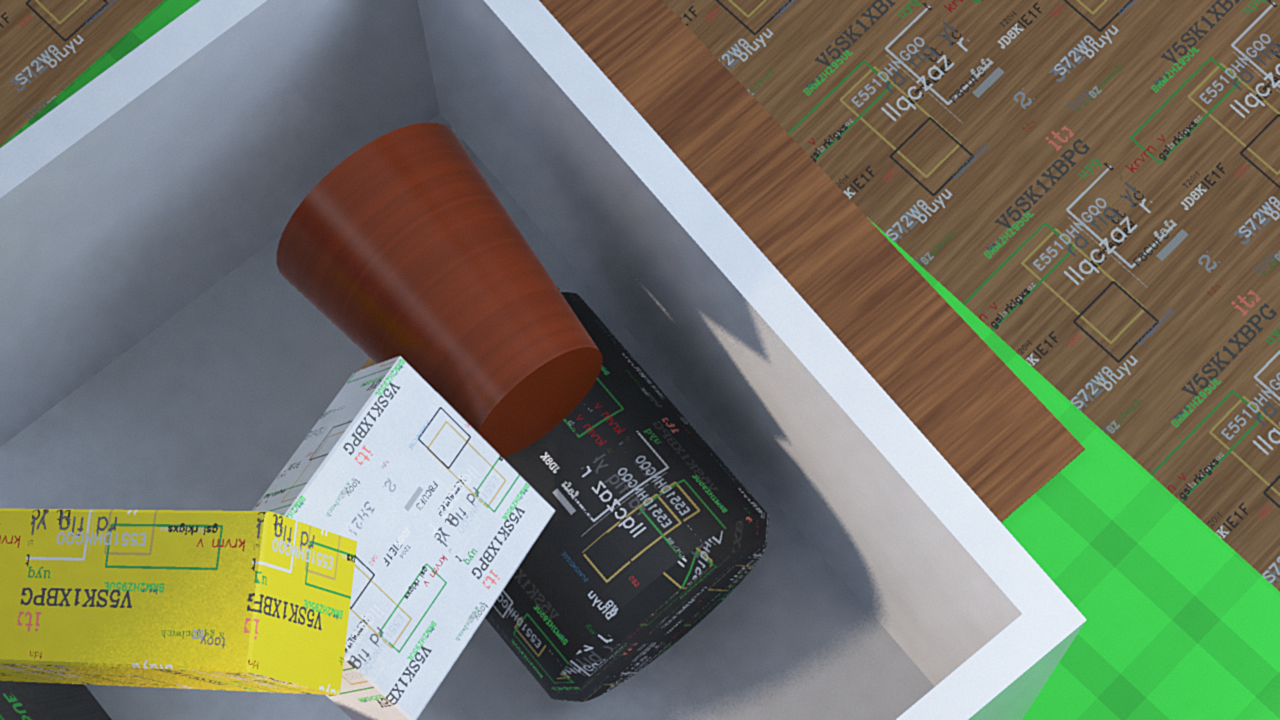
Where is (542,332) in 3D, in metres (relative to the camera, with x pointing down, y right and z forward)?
(-0.008, -0.028, 0.861)

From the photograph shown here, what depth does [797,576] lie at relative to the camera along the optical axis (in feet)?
3.237

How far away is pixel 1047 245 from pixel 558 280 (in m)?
0.954

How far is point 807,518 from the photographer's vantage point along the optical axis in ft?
3.177

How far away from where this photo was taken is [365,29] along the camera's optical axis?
933 mm

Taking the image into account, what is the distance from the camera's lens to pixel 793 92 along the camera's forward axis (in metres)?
1.957

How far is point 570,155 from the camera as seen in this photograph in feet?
2.973

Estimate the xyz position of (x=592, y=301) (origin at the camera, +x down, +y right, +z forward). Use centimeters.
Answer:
(-2.0, -1.6, 101.5)

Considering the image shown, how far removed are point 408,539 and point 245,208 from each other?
187 mm

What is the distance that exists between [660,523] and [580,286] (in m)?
0.139

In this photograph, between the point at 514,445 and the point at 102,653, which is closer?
the point at 102,653

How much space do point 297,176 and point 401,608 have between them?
0.210 meters

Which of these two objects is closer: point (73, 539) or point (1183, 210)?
point (73, 539)

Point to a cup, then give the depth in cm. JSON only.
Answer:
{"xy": [441, 284], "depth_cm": 86.3}

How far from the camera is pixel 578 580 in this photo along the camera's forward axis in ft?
2.953

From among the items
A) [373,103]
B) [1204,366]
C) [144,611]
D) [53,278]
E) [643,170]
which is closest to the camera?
[144,611]

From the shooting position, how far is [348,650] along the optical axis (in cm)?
82.1

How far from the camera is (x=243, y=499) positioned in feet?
3.267
